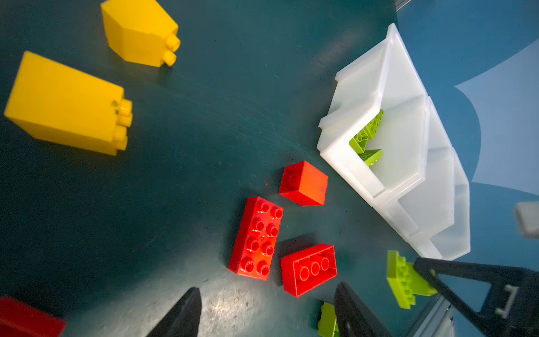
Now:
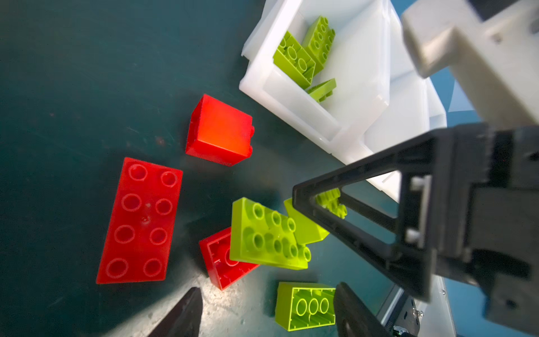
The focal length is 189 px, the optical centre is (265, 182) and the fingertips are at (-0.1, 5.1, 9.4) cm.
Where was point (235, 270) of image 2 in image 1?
[304, 284]
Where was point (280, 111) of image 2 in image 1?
[344, 173]
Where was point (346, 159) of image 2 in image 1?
[384, 213]
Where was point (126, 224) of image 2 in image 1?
[256, 240]
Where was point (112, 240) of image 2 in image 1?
[248, 248]
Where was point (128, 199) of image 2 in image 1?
[259, 224]
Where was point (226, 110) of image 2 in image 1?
[315, 172]
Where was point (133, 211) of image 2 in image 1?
[260, 232]
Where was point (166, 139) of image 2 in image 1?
[269, 183]
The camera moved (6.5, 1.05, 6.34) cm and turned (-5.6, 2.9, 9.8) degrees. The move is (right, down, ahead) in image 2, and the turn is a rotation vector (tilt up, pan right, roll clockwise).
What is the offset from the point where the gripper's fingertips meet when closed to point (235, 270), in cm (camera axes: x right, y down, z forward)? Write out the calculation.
In image 1: (304, 284)
Lens distortion: small
Without the rotation = (304, 284) rotated by (5.6, -2.9, -9.8) degrees = (307, 254)
Parallax in x = 307 − 235 = 72 px
Pixels from centre = 307 − 265 = 42 px
Depth = (focal length × move right − pixels from centre × move ahead) / parallax = (189 × 6.5 − 42 × 6.34) / 72 = (1228.5 − 266.28) / 72 = 962.22 / 72 = 13.4 cm
Right of the camera ≈ -2.1 cm
Down from the camera ≈ 5.8 cm
Offset = (right, down, depth) − fingertips = (-2.1, 5.8, 13.4) − (-0.1, 5.1, 9.4) = (-2.0, 0.7, 4.0) cm
Between the fingers? no
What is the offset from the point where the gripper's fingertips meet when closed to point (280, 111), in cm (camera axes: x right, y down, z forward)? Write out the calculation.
In image 1: (344, 173)
Lens distortion: small
Without the rotation = (344, 173) rotated by (5.6, -2.9, -9.8) degrees = (330, 142)
Parallax in x = 330 − 280 = 50 px
Pixels from centre = 330 − 265 = 65 px
Depth = (focal length × move right − pixels from centre × move ahead) / parallax = (189 × 6.5 − 65 × 6.34) / 50 = (1228.5 − 412.1) / 50 = 816.4 / 50 = 16.3 cm
Right of the camera ≈ 1.3 cm
Down from the camera ≈ -5.8 cm
Offset = (right, down, depth) − fingertips = (1.3, -5.8, 16.3) − (-0.1, 5.1, 9.4) = (1.4, -10.9, 6.9) cm
Between the fingers? no
